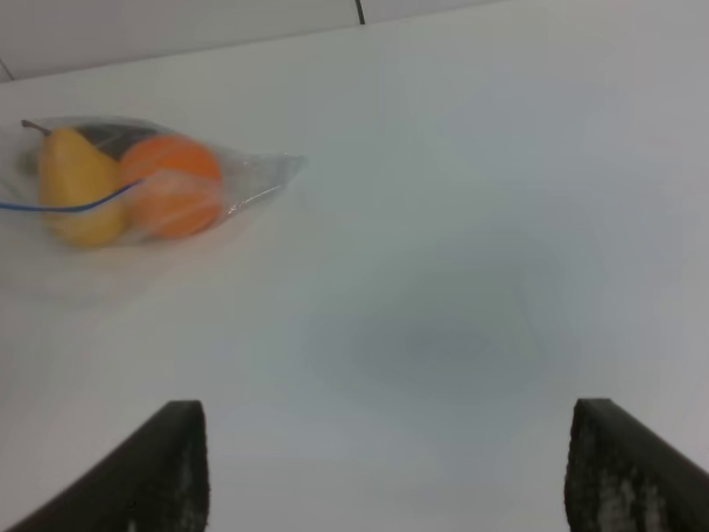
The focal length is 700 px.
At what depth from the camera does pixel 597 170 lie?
1.562ft

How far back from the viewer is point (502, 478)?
1.161ft

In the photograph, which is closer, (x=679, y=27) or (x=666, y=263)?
(x=666, y=263)

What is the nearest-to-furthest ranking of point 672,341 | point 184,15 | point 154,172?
point 672,341
point 154,172
point 184,15

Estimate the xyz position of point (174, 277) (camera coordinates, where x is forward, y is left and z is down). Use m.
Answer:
(0.499, 0.128, 0.008)

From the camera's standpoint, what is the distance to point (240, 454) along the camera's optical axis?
39.6cm

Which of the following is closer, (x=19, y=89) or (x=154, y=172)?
(x=154, y=172)

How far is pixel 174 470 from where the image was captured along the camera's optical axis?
0.107m

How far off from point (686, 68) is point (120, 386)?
45.6cm

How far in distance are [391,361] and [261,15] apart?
388mm

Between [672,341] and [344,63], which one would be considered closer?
[672,341]

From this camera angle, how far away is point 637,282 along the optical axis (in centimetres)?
41.2

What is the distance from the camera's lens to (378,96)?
1.910 feet

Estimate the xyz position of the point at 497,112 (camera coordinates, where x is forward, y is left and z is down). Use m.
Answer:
(0.537, -0.109, -0.117)

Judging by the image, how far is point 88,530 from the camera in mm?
80

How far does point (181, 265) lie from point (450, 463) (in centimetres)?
24.6

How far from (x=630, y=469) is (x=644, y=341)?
1.032ft

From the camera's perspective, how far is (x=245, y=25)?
0.662 m

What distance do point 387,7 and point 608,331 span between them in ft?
1.248

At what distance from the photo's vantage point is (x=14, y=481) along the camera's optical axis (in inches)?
16.45

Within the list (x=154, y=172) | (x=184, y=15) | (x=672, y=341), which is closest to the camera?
(x=672, y=341)

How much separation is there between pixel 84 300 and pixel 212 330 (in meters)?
0.111

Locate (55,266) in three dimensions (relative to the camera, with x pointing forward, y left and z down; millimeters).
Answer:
(533, 224, 0)
